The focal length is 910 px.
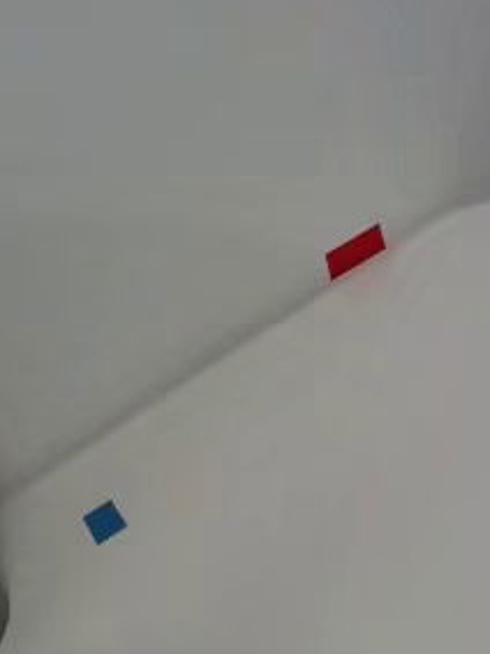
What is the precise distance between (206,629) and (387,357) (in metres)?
0.20

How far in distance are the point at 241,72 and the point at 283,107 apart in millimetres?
35

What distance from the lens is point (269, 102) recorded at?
579 millimetres

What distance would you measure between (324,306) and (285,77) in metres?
0.14

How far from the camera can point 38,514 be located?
517mm

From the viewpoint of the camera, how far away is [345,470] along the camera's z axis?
1.408 feet

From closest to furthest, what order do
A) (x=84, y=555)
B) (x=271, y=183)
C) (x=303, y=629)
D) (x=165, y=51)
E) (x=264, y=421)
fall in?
1. (x=303, y=629)
2. (x=84, y=555)
3. (x=264, y=421)
4. (x=165, y=51)
5. (x=271, y=183)

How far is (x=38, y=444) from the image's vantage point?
56.3 centimetres

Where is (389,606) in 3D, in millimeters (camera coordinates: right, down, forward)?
(54, 104, 335)

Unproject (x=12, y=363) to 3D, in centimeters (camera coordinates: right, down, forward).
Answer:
(-14.1, 2.2, 54.4)

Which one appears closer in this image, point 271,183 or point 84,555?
point 84,555

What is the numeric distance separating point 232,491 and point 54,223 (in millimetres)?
197

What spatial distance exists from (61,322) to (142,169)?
10.2cm

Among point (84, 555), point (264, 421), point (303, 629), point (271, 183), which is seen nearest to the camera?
point (303, 629)

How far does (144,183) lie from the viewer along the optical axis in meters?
0.56

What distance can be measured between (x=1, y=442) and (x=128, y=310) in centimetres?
11.4

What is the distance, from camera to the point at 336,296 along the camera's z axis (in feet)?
2.02

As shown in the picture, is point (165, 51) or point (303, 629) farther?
point (165, 51)

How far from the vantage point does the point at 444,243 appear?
61.4 cm

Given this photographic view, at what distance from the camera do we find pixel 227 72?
22.20 inches

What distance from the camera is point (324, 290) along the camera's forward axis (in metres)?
0.63

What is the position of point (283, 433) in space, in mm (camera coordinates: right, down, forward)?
(20, 57, 484)

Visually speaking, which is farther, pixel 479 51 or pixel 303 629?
pixel 479 51
